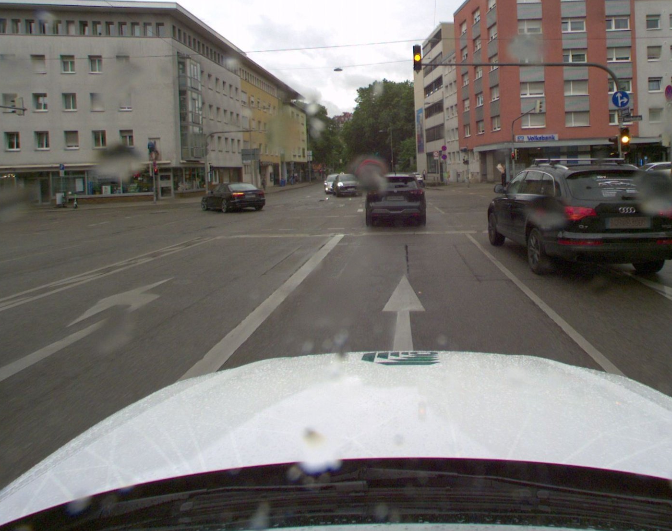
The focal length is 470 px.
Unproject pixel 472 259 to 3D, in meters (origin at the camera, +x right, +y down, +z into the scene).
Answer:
(2.50, -0.09, 8.37)

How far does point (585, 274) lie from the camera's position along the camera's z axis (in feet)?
20.7

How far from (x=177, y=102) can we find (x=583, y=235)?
39080 millimetres

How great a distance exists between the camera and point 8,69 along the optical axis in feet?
122

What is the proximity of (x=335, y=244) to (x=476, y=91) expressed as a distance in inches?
1523

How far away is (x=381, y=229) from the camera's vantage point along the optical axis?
13.0m

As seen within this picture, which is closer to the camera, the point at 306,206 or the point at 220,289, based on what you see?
the point at 220,289

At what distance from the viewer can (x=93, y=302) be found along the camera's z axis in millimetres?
6513

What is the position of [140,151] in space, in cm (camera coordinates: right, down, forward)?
(-1548, -914, 3862)

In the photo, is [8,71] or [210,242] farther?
[8,71]

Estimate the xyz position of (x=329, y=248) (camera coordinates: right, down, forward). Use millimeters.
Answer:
(-94, -380, 10103)

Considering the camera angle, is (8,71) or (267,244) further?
(8,71)

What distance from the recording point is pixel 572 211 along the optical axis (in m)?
5.96

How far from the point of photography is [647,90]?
36.0 meters

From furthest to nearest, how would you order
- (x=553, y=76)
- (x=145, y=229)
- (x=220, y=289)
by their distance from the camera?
(x=553, y=76) > (x=145, y=229) > (x=220, y=289)

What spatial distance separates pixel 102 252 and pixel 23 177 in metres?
34.7

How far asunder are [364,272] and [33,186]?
40.8m

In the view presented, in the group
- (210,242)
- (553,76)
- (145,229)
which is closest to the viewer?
(210,242)

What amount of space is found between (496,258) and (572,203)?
258cm

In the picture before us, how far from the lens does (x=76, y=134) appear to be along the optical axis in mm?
37974

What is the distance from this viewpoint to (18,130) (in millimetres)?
37655

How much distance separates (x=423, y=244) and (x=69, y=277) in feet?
21.5

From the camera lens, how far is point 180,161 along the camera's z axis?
39687mm
